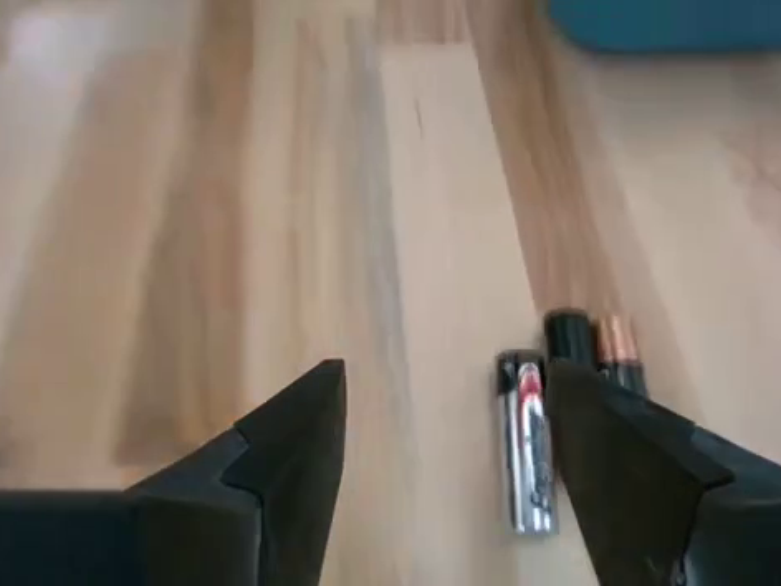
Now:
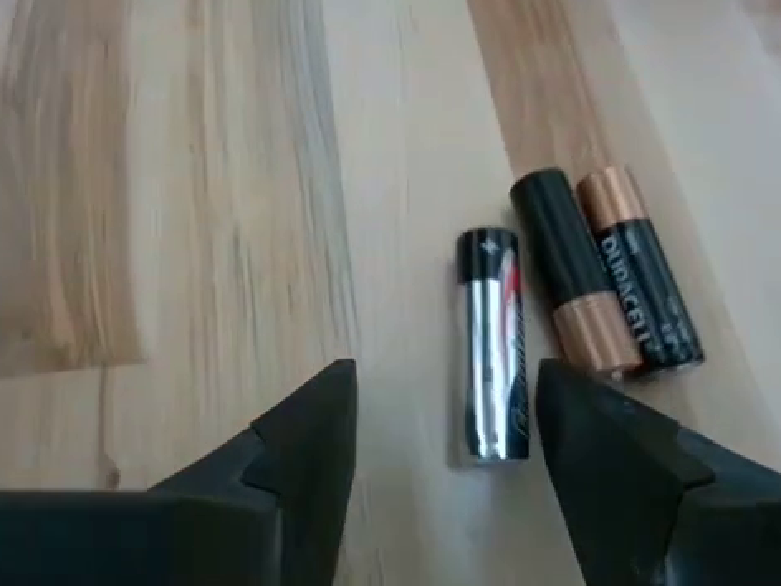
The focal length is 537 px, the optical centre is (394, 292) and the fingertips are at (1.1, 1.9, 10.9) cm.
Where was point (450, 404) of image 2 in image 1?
[494, 492]
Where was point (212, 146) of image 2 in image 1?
[306, 290]
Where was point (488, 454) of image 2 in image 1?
[525, 528]
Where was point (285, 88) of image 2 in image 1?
[362, 249]
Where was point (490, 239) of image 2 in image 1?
[522, 359]
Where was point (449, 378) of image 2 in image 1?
[492, 470]
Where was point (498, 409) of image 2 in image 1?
[532, 492]
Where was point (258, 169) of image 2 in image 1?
[340, 309]
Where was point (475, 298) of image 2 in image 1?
[512, 406]
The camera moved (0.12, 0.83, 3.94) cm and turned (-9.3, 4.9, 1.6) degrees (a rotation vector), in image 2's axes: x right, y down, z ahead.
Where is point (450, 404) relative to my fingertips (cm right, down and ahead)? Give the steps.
Match in image 1: (494, 492)
Lens distortion: small, but the parallax is too slight for a reliable depth
Depth by eye ≈ 11.3 cm
Right of the camera = (x - centre x) × depth / focal length = (450 - 394) × 11.3 / 537 = 1.2 cm
Down from the camera = (y - centre y) × depth / focal length = (404 - 292) × 11.3 / 537 = 2.4 cm
From the fingertips = (right, down, depth) - fingertips = (1.2, 2.4, 11.3) - (1.1, 1.9, 10.9) = (0.1, 0.5, 0.4) cm
Between the fingers? yes
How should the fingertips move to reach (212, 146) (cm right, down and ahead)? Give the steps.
Match in image 1: (306, 290)
Lens distortion: small
With the camera's turn undone = (306, 290) rotated by (9.3, -4.9, -1.6) degrees = (255, 204)
Disparity in y = 204 - 146 = 58 px
Pixels from centre = 204 - 292 = -88 px
Depth = (focal length × move down - pixels from centre × move ahead) / disparity = (537 × 0.83 - (-88) × 3.94) / 58 = (445.71 - (-346.72)) / 58 = 792.43 / 58 = 13.7 cm
Right of the camera = (x - centre x) × depth / focal length = (212 - 394) × 13.7 / 537 = -4.6 cm
Down from the camera = (y - centre y) × depth / focal length = (146 - 292) × 13.7 / 537 = -3.7 cm
From the fingertips = (right, down, depth) - fingertips = (-4.6, -3.7, 13.7) - (1.1, 1.9, 10.9) = (-5.7, -5.6, 2.8) cm
Between the fingers? no
